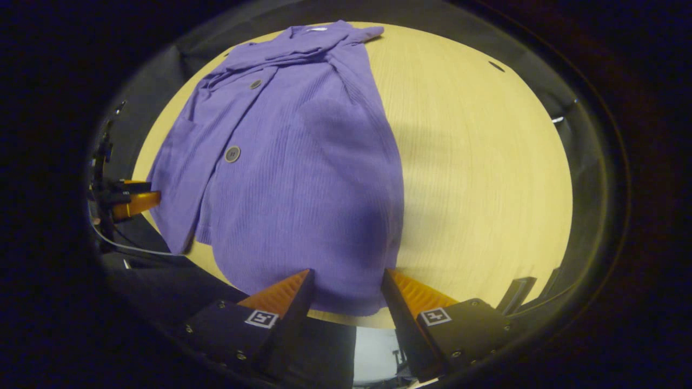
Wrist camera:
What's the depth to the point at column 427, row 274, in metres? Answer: 0.130 metres
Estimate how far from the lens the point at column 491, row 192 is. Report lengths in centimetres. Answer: 13.4 centimetres
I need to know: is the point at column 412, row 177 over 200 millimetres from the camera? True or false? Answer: false
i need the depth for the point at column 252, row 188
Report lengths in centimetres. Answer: 14.7 centimetres
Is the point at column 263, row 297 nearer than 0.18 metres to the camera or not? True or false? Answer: true
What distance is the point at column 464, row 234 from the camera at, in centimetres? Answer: 13.2 centimetres
